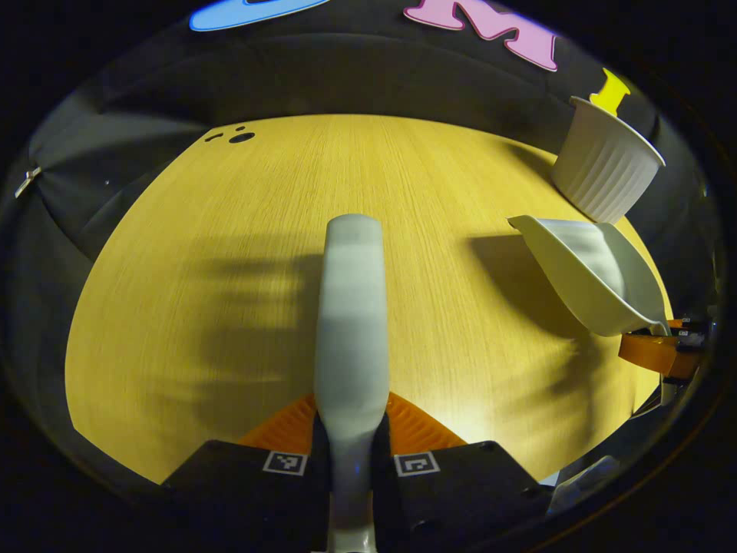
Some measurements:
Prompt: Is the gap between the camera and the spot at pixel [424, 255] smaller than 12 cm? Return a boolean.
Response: False

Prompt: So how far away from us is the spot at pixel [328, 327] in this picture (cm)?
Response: Roughly 11.7 cm from the viewpoint.

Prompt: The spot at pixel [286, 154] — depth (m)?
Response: Maybe 0.323 m.

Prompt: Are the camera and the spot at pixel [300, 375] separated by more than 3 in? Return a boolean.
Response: True

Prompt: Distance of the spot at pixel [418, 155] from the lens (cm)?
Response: That's 34.2 cm.

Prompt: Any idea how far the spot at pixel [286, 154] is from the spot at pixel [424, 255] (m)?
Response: Best guess: 0.278 m.

